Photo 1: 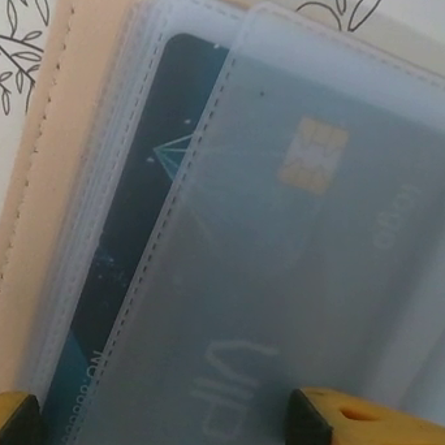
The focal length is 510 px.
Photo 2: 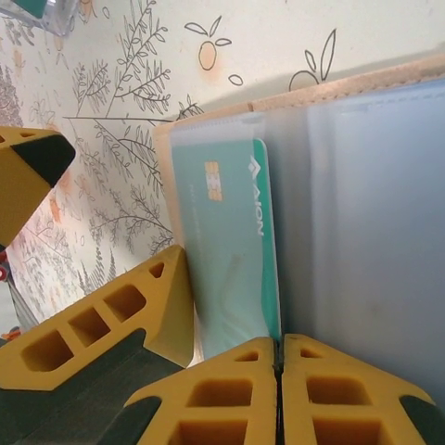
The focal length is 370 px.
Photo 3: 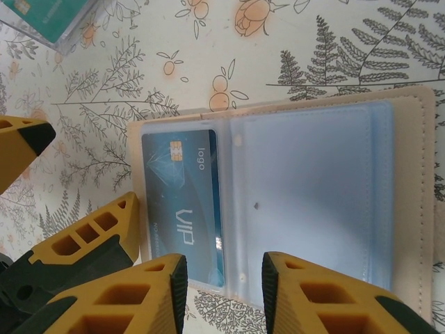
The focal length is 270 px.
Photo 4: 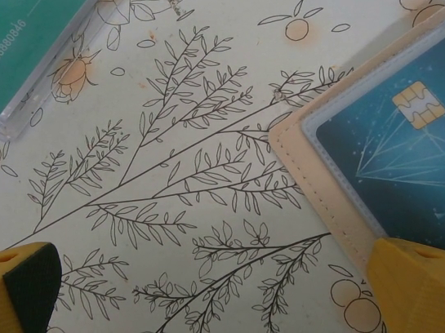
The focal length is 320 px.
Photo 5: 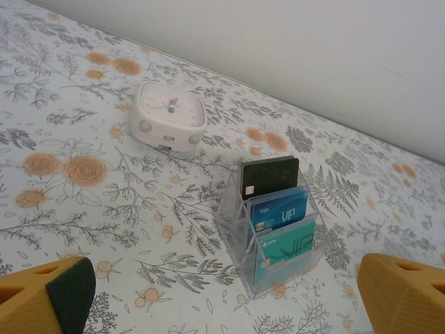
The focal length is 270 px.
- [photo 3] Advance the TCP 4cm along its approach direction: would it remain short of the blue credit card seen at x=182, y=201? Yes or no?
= Yes.
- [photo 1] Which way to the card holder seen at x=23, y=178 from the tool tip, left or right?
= left
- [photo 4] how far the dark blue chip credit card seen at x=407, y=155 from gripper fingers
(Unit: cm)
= 6.4
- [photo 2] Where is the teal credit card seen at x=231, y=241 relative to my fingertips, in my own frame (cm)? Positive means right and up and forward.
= [-1.4, 2.0, 2.4]
